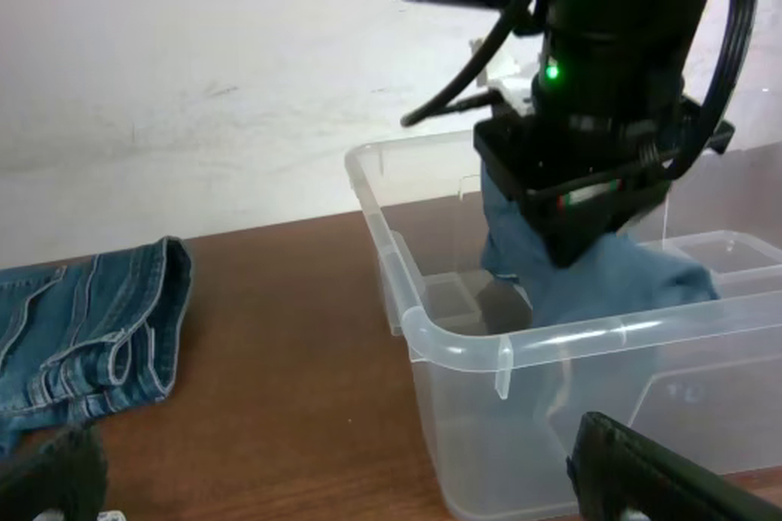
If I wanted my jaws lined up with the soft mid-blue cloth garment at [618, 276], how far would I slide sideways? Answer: Right: 141 mm
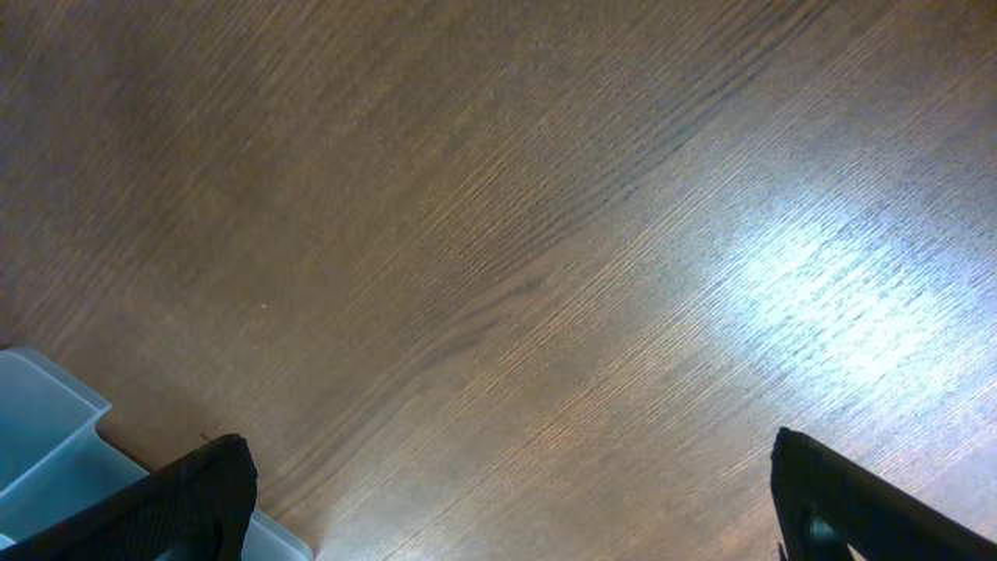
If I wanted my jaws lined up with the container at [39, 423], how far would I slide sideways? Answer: Left: 277 mm
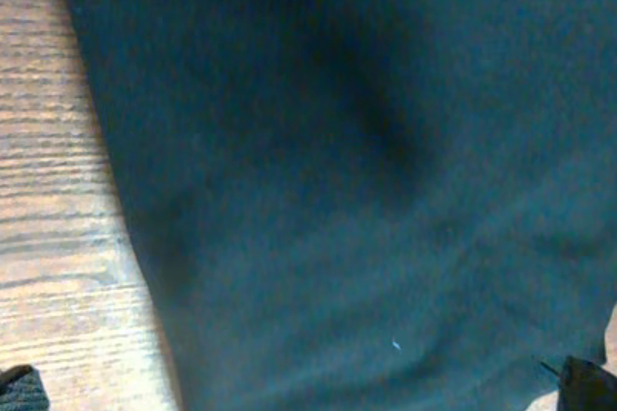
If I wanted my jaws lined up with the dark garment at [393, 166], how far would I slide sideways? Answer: Right: 32 mm
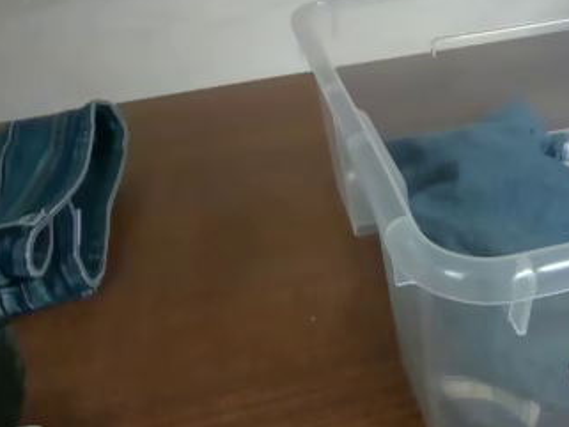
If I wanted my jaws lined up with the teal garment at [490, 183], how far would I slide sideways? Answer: Right: 104 mm
